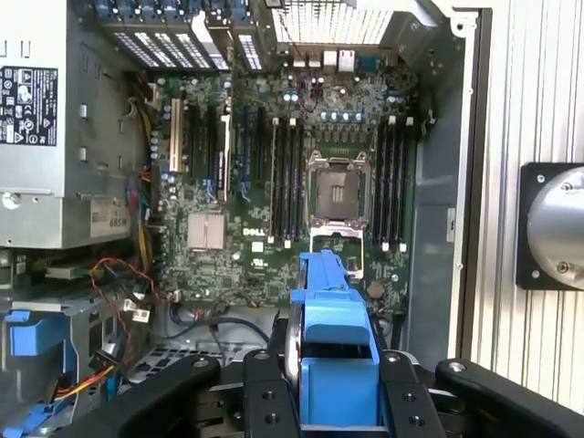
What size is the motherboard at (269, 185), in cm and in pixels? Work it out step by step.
True size ≈ 31.8 cm
Opposite edges: (152, 184), (412, 188)
Size in pixels = √((412 - 152)² + (188 - 184)²) = 260 px
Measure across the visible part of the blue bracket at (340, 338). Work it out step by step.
True size ≈ 2.2 cm
Opposite edges: (303, 341), (374, 336)
Size in pixels = √((374 - 303)² + (341 - 336)²) = 71 px
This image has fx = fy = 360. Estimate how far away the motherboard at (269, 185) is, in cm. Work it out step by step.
Depth = focal length × true size / size in pixels = 360 × 31.8 / 260 = 44.0 cm
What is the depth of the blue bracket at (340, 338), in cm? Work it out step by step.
Depth = focal length × true size / size in pixels = 360 × 2.2 / 71 = 11.2 cm
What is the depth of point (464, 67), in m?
0.29
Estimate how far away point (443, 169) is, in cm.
35.6
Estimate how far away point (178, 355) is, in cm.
45.2
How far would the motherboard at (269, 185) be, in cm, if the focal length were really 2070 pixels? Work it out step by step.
Depth = focal length × true size / size in pixels = 2070 × 31.8 / 260 = 253.2 cm
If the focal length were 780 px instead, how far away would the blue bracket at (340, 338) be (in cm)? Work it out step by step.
Depth = focal length × true size / size in pixels = 780 × 2.2 / 71 = 24.2 cm
